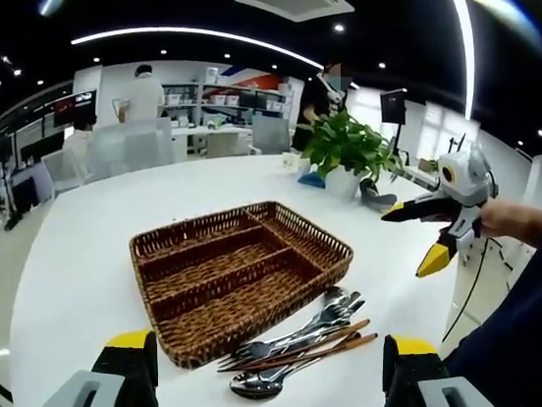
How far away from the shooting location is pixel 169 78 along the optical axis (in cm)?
371.7

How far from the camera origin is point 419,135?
154.24 inches

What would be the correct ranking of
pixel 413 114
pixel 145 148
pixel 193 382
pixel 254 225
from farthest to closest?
1. pixel 413 114
2. pixel 145 148
3. pixel 254 225
4. pixel 193 382

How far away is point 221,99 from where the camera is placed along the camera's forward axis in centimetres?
429.4

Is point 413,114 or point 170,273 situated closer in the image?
point 170,273

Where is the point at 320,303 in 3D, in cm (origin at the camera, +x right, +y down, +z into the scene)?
(8.1, 15.9, 30.0)

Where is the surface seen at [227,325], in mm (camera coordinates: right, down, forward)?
(-60, 161, 237)

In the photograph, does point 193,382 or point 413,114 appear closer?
point 193,382

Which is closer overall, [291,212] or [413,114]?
[291,212]

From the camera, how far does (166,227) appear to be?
1.181 feet

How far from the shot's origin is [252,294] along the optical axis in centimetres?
29.8

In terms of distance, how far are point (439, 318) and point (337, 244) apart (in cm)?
28.2

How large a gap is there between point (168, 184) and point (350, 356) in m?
0.752

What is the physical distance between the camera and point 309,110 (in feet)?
5.033

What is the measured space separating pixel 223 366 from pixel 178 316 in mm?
98

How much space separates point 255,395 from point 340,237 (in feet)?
1.400

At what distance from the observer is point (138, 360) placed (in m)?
0.055

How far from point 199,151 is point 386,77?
4.674 meters

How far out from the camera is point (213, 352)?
0.186m

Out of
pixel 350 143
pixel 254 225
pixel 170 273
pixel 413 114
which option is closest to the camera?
pixel 170 273

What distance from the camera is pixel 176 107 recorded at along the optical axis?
12.820 feet

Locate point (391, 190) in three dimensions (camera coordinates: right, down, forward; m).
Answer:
(0.703, -0.100, 1.075)

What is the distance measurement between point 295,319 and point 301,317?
1.2cm
